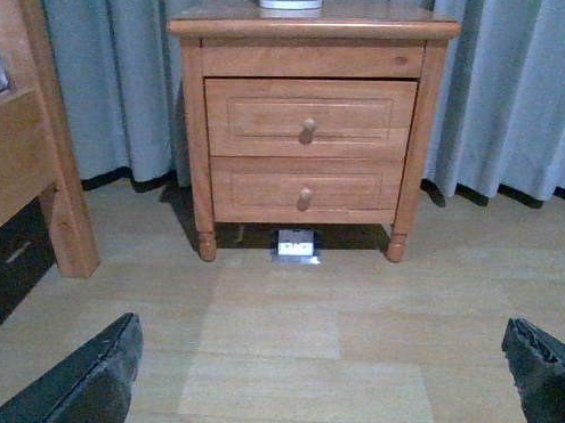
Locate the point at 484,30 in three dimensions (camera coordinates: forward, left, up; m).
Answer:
(0.998, -0.434, 0.389)

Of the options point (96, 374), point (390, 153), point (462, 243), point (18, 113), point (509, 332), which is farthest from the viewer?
point (462, 243)

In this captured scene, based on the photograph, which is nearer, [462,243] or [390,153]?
[390,153]

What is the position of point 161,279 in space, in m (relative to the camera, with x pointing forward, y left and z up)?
(0.963, 0.258, -0.146)

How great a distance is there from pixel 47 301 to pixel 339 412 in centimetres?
61.3

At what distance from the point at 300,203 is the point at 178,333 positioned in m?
0.348

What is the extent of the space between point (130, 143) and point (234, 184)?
40.7cm

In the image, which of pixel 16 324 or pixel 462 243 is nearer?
pixel 16 324

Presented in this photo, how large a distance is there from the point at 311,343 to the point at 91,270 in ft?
1.654

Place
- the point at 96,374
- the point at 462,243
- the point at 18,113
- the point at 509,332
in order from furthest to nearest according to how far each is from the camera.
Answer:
the point at 462,243, the point at 18,113, the point at 509,332, the point at 96,374

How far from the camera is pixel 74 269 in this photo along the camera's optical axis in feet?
3.071

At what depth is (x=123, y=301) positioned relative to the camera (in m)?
0.897

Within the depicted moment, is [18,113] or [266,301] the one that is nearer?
[18,113]

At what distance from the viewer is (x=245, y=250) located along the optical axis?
1.057 m

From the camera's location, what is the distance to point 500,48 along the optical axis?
105.9 cm

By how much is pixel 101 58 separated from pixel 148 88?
0.429 feet

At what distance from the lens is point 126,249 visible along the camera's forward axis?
1062mm

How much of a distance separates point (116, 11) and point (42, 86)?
344 millimetres

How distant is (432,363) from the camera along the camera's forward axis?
29.70 inches

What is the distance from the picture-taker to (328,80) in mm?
851

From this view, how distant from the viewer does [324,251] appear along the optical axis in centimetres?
105.3

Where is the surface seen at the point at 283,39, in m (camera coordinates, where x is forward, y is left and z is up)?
(0.790, -0.002, 0.292)

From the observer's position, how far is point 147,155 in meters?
1.203
